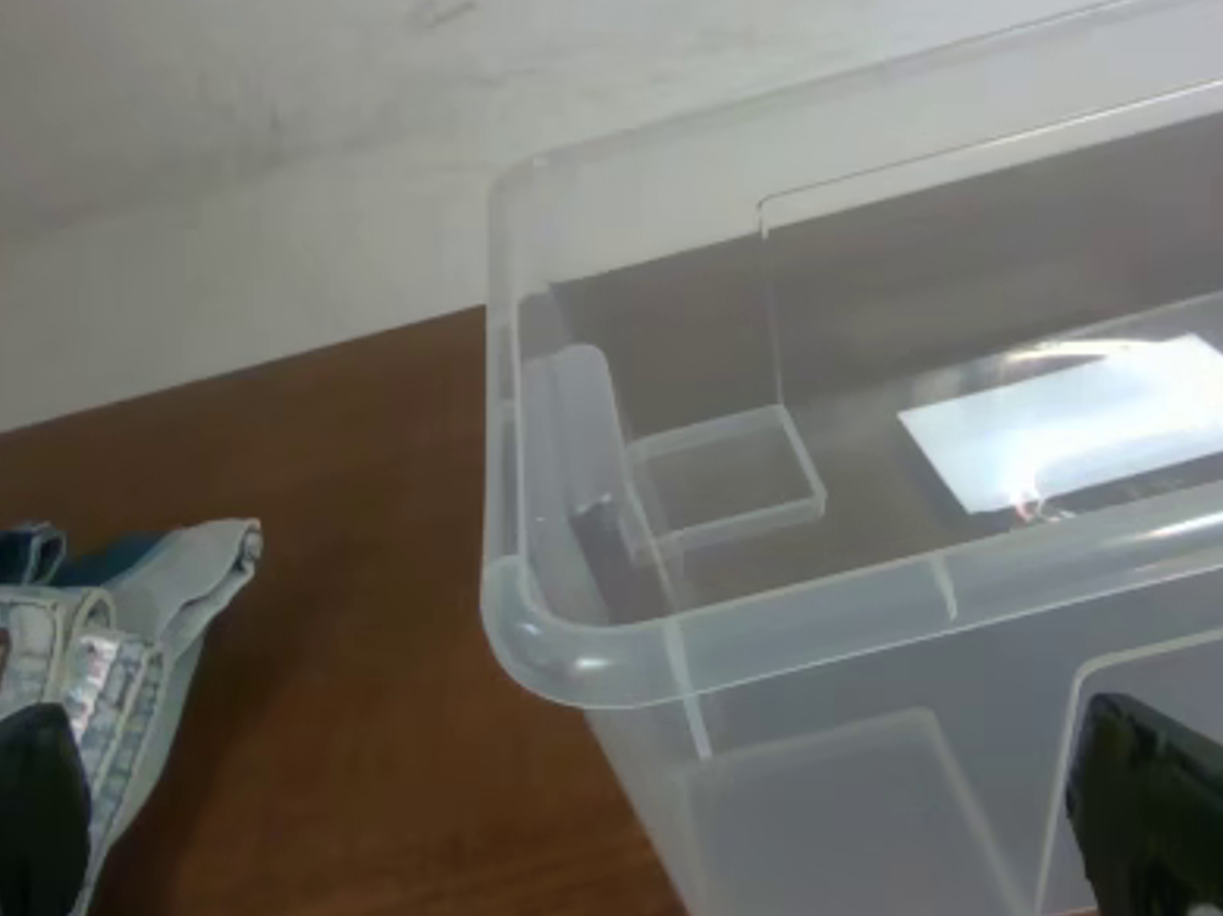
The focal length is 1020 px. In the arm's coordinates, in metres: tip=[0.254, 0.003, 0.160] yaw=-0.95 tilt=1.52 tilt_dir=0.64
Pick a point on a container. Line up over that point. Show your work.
Container: pixel (1039, 359)
Spot straight below the gripper: below the image
Gap right in the image: about 0.154 m
Gap up in the image: about 0.314 m
Image right, in the arm's axes = (cos(yaw), sin(yaw)) = (cos(-0.95), sin(-0.95)) = (0.582, -0.813)
Image up, in the arm's axes = (-sin(yaw), cos(yaw)) = (0.813, 0.582)
Move = gap right * image right + gap up * image up = 0.154 * (0.582, -0.813) + 0.314 * (0.813, 0.582) = (0.345, 0.058) m
Goal = tip + move = (0.254, 0.003) + (0.345, 0.058) = (0.599, 0.061) m
Distance to move = sqrt(0.345^2 + 0.058^2) = 0.350 m
Already lined up (within 0.02 m)? 0.350 >= 0.02, so no
